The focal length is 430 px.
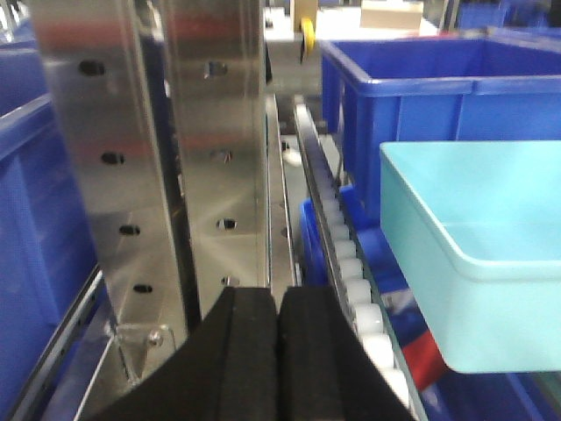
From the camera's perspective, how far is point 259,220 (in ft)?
0.943

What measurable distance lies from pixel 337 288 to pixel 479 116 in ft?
0.772

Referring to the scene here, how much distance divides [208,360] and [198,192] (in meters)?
0.186

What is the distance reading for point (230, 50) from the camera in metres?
0.220

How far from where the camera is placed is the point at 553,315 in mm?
281

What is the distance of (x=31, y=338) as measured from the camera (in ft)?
1.089

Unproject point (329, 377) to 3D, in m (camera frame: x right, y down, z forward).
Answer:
(0.011, 0.033, 0.077)

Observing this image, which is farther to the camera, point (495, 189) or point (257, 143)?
point (495, 189)

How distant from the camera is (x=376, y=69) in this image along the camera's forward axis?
0.828 m

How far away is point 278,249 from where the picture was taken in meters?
0.319

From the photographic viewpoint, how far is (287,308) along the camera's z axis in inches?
3.90

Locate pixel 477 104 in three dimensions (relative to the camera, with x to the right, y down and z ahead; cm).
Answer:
(21.8, -8.9, 45.3)

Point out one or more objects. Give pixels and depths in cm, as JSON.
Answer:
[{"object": "roller track", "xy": [350, 273], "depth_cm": 44.2}]

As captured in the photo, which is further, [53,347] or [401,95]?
[401,95]

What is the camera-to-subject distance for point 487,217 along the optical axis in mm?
505

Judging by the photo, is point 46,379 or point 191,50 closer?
point 191,50

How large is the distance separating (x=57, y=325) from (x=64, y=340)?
0.019 meters

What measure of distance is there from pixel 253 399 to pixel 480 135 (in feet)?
1.555
